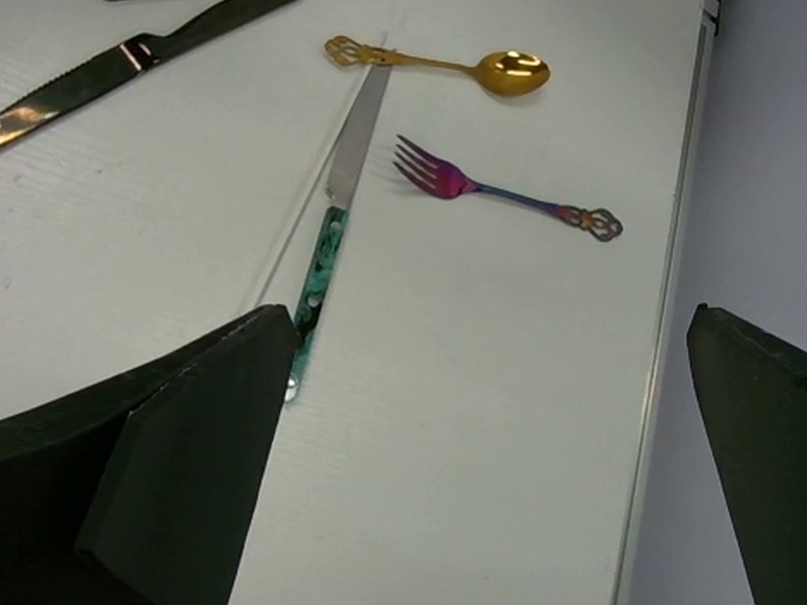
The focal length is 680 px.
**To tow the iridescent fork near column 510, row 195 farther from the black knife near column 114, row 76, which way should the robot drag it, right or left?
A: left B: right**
B

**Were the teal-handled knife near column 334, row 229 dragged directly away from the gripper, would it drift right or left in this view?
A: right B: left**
B

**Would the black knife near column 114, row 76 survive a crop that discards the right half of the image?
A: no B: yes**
B

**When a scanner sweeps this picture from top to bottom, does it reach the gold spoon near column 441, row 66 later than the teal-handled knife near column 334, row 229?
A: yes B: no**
B

